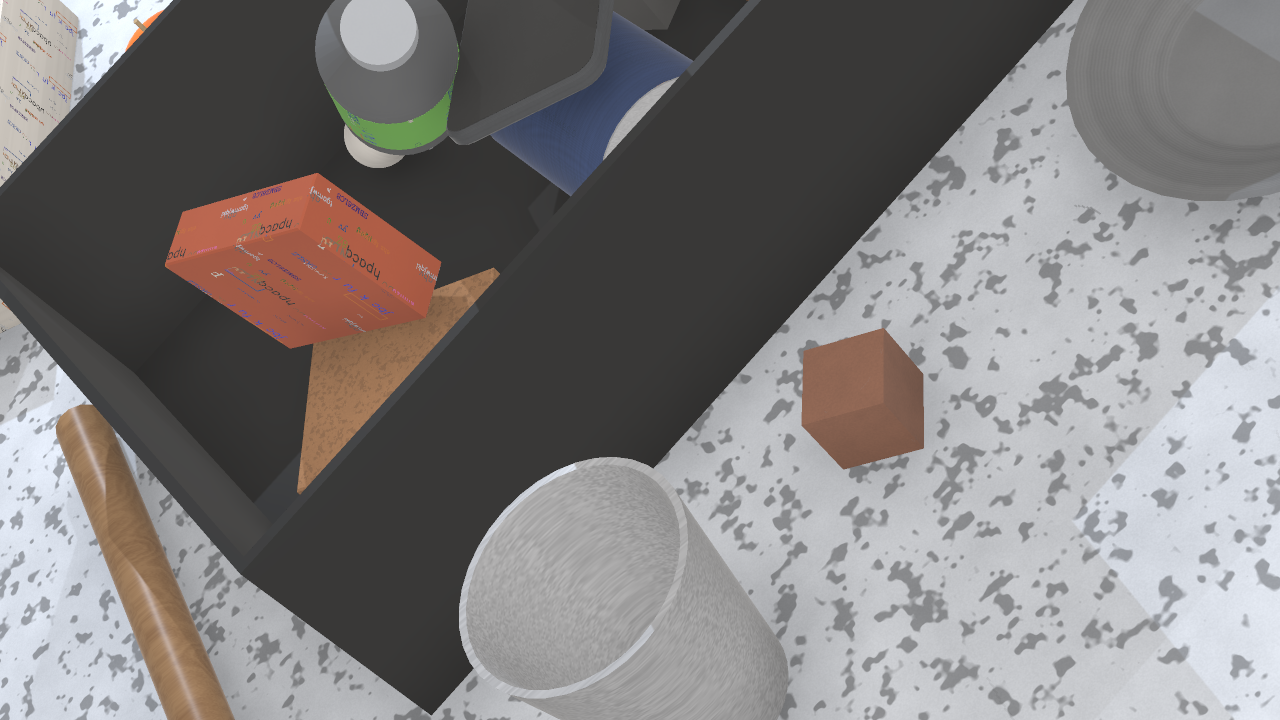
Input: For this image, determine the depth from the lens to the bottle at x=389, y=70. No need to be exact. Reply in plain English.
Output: The bottle at x=389, y=70 has a depth from the camera of 1030mm.
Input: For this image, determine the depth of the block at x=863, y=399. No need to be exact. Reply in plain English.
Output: The block at x=863, y=399 has a depth from the camera of 930mm.
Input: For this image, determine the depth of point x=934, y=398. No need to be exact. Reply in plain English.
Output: Point x=934, y=398 has a depth from the camera of 957mm.
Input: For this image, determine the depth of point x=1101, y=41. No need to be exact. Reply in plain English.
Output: Point x=1101, y=41 has a depth from the camera of 986mm.
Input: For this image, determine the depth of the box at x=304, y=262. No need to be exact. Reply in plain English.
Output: The box at x=304, y=262 has a depth from the camera of 1045mm.
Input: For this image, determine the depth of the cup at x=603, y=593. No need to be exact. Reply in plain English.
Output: The cup at x=603, y=593 has a depth from the camera of 935mm.
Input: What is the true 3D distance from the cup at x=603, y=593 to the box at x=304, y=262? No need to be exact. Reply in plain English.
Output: The 3D distance between the cup at x=603, y=593 and the box at x=304, y=262 comes to 206mm.
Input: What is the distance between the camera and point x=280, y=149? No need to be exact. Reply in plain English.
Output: The distance from the camera to point x=280, y=149 is 1208mm.
